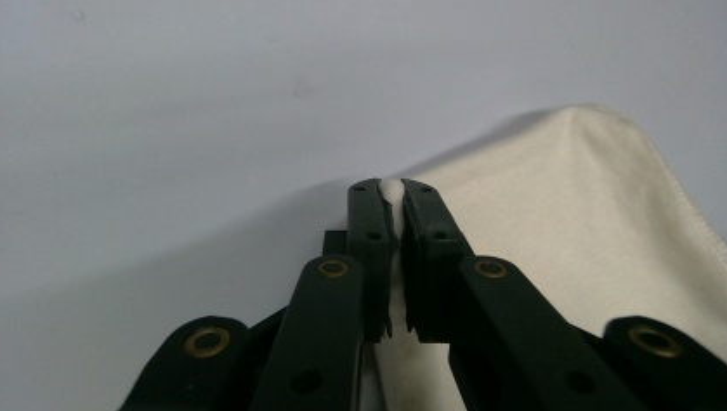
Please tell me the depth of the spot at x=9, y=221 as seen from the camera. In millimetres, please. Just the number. 87
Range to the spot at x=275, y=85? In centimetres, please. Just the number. 11.9
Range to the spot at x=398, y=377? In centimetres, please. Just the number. 8.9
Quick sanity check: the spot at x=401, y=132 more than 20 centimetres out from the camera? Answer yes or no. no
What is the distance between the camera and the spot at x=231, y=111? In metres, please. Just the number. 0.112
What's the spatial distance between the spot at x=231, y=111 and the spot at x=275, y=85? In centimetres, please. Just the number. 1.7
